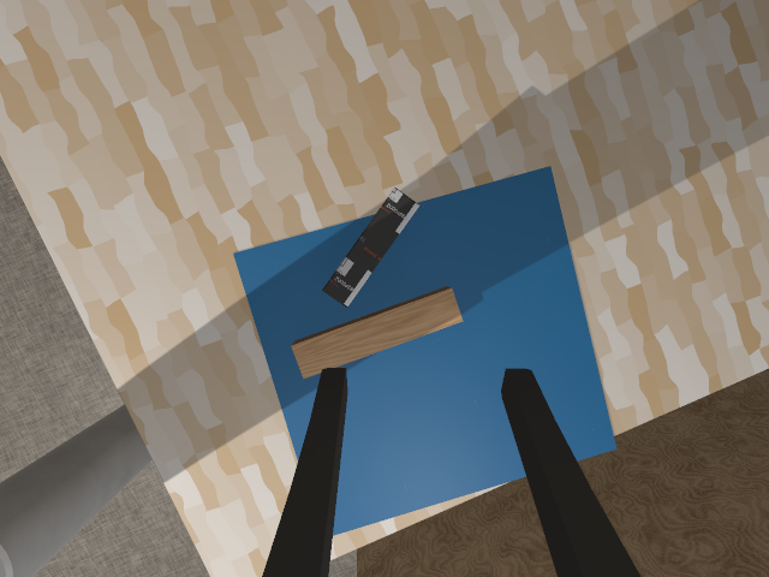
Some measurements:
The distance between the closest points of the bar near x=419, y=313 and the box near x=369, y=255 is 0.9 in.
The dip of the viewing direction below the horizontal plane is 84°.
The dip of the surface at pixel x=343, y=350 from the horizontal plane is 0°.
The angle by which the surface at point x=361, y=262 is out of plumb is 90°.
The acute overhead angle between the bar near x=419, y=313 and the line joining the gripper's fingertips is 19°.
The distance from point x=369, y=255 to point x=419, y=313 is 4.2 in.
